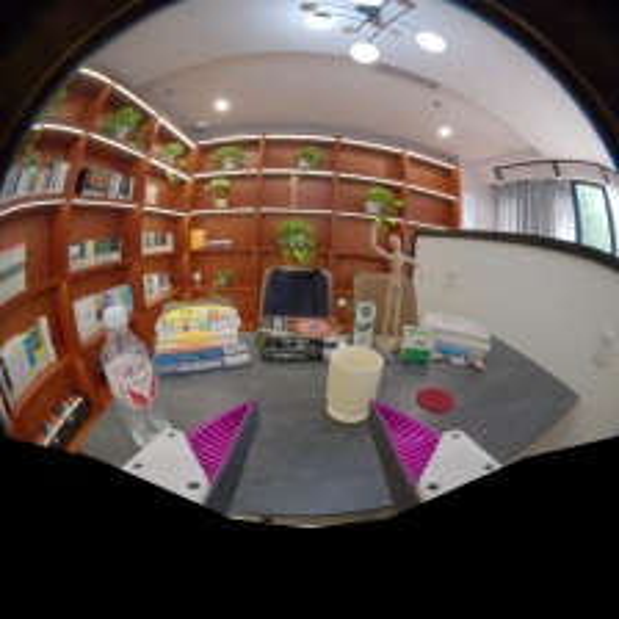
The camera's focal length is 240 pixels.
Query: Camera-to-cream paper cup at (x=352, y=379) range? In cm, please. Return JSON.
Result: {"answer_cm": 35.2}
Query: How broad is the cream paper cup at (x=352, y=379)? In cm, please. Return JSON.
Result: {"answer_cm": 8.0}
